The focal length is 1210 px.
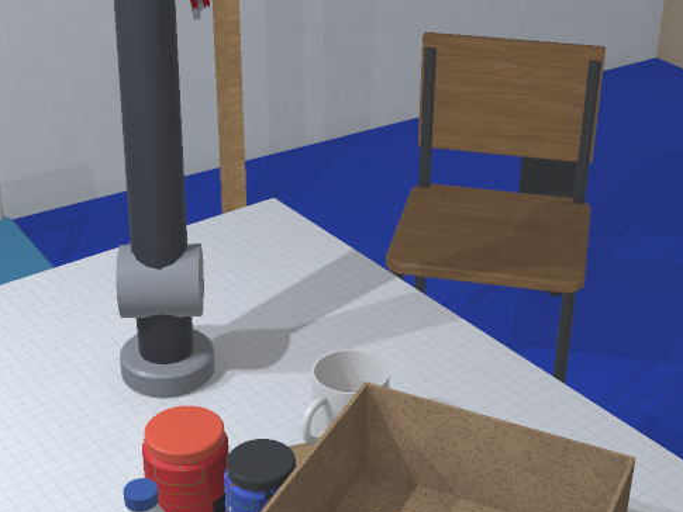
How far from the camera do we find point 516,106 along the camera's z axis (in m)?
2.845

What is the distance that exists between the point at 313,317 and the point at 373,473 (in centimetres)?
34.4

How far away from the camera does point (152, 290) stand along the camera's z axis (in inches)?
56.60

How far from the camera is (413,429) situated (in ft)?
4.324

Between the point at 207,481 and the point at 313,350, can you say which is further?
the point at 313,350

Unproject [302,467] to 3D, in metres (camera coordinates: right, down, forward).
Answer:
(-0.039, 0.210, 1.197)

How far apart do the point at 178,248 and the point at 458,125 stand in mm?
1564

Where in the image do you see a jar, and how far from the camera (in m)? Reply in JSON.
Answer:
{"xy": [189, 469], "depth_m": 1.216}

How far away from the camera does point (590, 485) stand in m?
1.246

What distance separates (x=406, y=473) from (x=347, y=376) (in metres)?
0.156

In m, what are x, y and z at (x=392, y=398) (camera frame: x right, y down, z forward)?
(0.055, 0.155, 1.312)

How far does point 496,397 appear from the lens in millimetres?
1503

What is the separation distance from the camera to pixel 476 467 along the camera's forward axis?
4.273 feet

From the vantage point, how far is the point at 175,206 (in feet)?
4.663

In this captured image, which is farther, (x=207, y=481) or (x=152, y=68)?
(x=152, y=68)

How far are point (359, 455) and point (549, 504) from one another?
0.216m

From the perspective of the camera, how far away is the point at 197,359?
1.510 m
